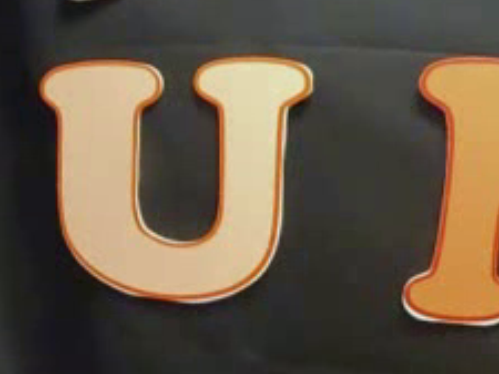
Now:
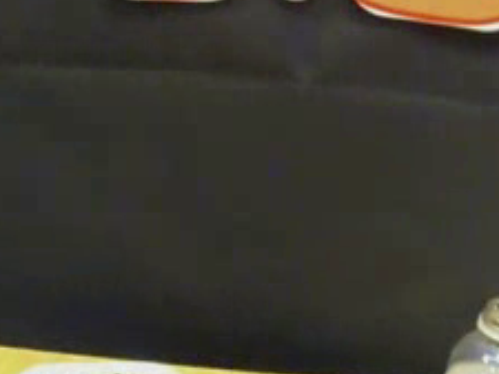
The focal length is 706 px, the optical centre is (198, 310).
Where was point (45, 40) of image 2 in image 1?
[337, 345]
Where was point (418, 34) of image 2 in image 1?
out of view
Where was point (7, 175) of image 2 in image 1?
out of view
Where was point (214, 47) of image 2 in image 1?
[482, 361]
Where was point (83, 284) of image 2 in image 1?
out of view
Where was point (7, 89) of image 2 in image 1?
out of view
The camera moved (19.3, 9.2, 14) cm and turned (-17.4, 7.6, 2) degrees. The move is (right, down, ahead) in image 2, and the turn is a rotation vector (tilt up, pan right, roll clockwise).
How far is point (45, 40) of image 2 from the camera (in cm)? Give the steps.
Match in image 1: (337, 345)
Lens distortion: too large to triangulate
Depth ≈ 59.9 cm
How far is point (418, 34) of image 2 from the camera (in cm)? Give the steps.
Match in image 1: out of view, so can't triangulate
Depth ≈ 54.0 cm
